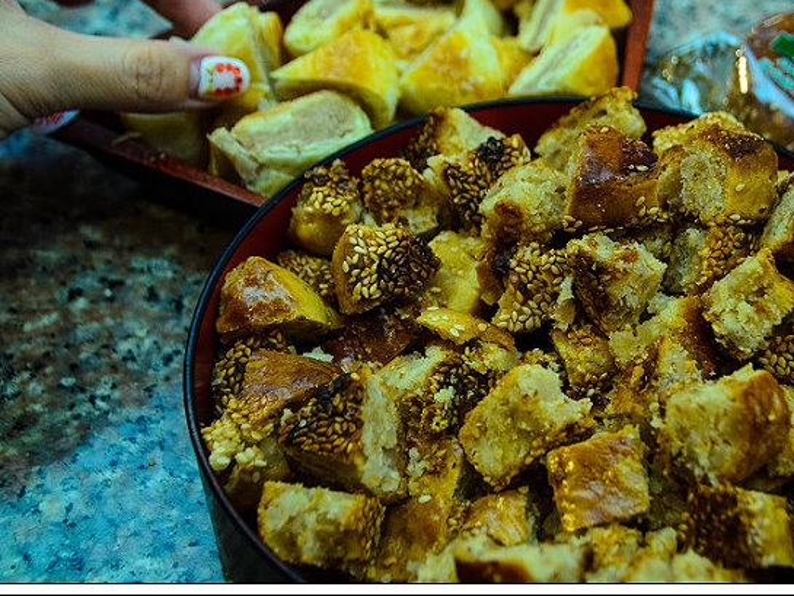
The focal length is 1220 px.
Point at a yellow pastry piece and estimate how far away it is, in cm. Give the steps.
Pixel: (347, 73)
Edge pixels: (273, 72), (398, 79)
Apparent span = sqrt((398 - 273)**2 + (79 - 72)**2) = 125 px
True span ~ 4.4 cm
Depth = focal length * true span / apparent span = 1220 * 4.4 / 125 = 42.9 cm
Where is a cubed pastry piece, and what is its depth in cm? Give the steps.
Pixel: (287, 139)
Edge pixels: (216, 166), (364, 111)
Apparent span = sqrt((364 - 216)**2 + (166 - 111)**2) = 158 px
True span ~ 5.4 cm
Depth = focal length * true span / apparent span = 1220 * 5.4 / 158 = 41.7 cm
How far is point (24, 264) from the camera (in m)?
0.443
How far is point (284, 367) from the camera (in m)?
0.341
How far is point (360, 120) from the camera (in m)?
0.424
